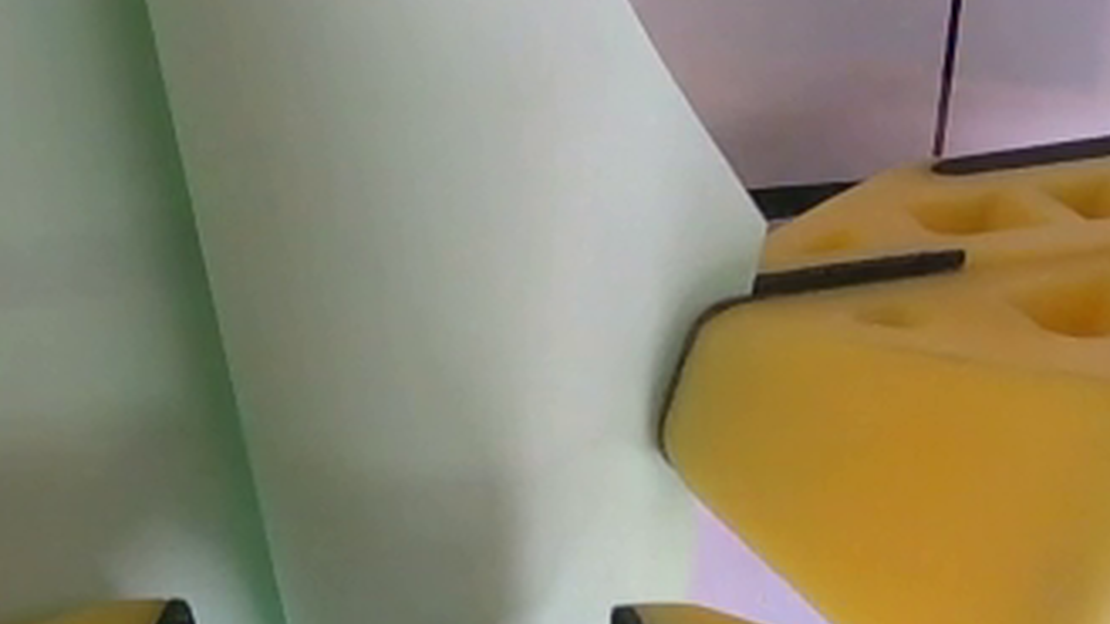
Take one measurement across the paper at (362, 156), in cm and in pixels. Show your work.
Physical size ≈ 3.6 cm
Edge pixels: (194, 194), (668, 88)
Size in the image = √((668 - 194)² + (194 - 88)²) = 486 px
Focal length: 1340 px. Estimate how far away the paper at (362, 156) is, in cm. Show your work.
Distance = focal length × physical size / size in the image = 1340 × 3.6 / 486 = 9.9 cm
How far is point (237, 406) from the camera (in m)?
0.10
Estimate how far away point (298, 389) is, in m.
0.10
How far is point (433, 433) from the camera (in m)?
0.10
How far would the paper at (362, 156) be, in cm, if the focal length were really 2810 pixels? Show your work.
Distance = focal length × physical size / size in the image = 2810 × 3.6 / 486 = 20.8 cm
